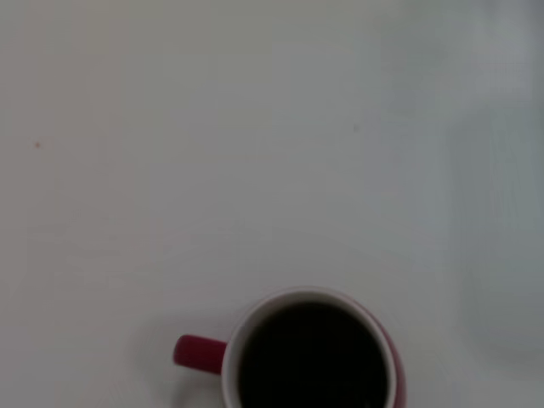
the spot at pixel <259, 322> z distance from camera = 26 cm
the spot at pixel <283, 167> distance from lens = 38 cm
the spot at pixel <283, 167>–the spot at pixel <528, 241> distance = 17 cm
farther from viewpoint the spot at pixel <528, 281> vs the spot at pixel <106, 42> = the spot at pixel <106, 42>
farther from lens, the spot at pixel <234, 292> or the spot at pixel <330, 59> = the spot at pixel <330, 59>
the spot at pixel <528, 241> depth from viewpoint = 32 cm
